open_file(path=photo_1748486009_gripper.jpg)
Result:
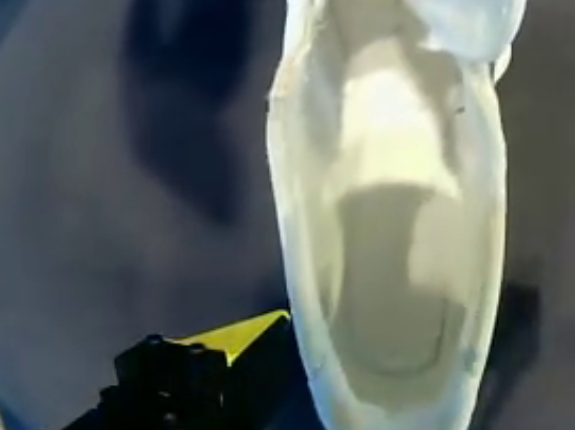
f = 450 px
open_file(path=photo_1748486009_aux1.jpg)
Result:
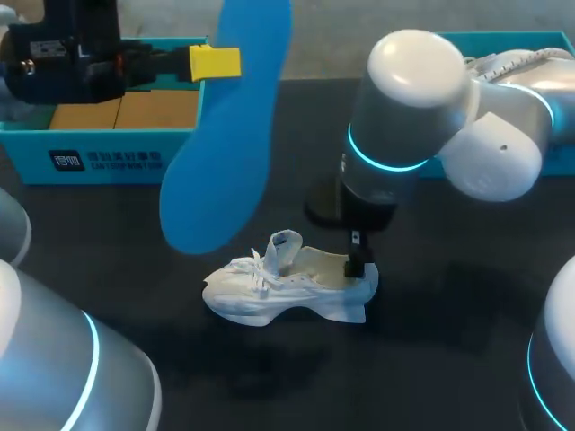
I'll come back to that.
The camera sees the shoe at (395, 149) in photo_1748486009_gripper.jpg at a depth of 20 cm.
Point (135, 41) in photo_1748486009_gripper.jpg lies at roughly 26 cm from the camera.
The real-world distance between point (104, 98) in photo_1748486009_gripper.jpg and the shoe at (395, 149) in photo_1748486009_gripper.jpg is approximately 19 cm.
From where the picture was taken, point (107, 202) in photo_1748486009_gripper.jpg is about 27 cm away.
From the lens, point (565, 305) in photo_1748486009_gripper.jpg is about 20 cm away.
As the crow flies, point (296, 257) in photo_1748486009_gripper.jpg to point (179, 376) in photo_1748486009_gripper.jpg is 7 cm.
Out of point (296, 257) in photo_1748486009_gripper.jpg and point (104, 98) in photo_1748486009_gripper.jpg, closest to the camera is point (296, 257) in photo_1748486009_gripper.jpg.
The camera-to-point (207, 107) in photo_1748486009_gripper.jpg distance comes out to 25 cm.
